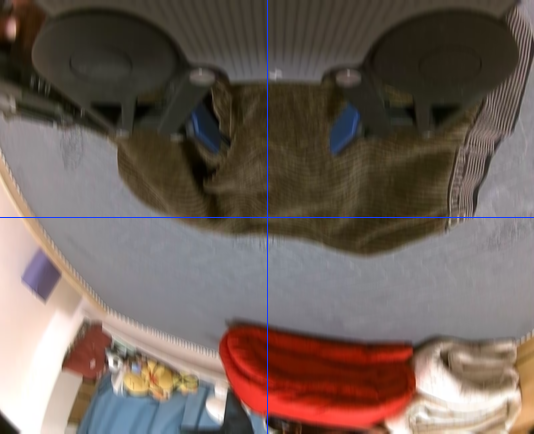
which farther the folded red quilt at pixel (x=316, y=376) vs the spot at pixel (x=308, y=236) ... The folded red quilt at pixel (x=316, y=376)
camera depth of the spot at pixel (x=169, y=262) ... 21.3 inches
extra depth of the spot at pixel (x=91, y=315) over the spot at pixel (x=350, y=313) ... 23.0 inches
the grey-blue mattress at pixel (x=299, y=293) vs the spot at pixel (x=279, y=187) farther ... The grey-blue mattress at pixel (x=299, y=293)
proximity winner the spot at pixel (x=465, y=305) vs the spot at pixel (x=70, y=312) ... The spot at pixel (x=465, y=305)
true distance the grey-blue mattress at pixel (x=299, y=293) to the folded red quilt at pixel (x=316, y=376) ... 11.0 inches
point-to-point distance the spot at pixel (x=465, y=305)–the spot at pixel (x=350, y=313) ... 11.7 inches
